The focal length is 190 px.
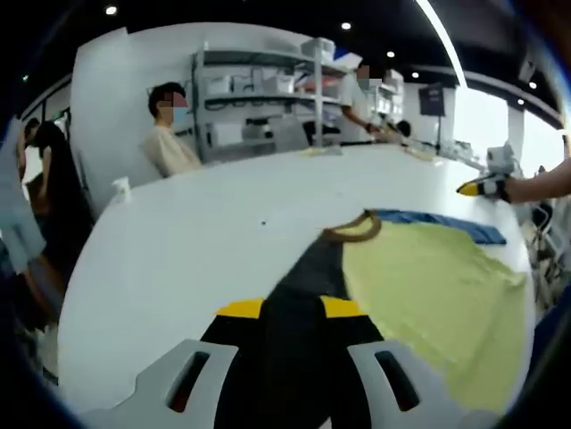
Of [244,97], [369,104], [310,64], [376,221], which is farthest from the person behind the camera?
[310,64]

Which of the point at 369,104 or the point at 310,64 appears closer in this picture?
the point at 369,104

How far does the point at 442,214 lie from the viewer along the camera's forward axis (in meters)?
0.40

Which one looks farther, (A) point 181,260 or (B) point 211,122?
(B) point 211,122

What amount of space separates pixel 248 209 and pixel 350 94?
56.98 inches

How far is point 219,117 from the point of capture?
2141 mm

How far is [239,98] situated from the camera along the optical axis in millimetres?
1920

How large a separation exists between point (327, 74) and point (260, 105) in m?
1.28

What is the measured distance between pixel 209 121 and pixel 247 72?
0.93m

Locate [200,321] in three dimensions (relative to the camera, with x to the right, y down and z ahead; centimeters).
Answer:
(-10.7, 12.6, 18.2)

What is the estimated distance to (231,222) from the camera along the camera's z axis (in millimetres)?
381

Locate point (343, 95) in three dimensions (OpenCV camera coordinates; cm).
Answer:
(44.8, -100.9, 133.0)

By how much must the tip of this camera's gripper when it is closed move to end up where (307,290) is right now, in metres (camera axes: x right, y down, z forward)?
(0.025, 0.045, 0.103)

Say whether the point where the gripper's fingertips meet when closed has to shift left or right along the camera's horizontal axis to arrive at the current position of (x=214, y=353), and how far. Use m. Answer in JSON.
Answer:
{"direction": "left", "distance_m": 0.026}

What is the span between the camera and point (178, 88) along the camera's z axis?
0.79m

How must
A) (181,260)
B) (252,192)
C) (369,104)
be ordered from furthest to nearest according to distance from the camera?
(369,104) > (252,192) > (181,260)

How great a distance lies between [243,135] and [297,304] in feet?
8.22

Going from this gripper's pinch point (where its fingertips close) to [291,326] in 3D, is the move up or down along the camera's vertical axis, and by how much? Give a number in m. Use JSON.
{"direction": "down", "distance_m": 0.071}

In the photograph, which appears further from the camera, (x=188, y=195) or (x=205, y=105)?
(x=205, y=105)

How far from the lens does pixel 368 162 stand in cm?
86.5

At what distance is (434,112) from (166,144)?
2372 millimetres

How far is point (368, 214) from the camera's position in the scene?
1.274ft

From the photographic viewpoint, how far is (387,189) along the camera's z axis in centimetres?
53.9

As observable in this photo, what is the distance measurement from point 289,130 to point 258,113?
1.03 m

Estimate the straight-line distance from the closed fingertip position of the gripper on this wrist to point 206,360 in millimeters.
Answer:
79

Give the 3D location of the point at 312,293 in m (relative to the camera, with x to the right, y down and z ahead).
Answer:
(0.028, 0.098, 0.222)

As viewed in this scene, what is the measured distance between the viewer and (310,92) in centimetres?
235.0
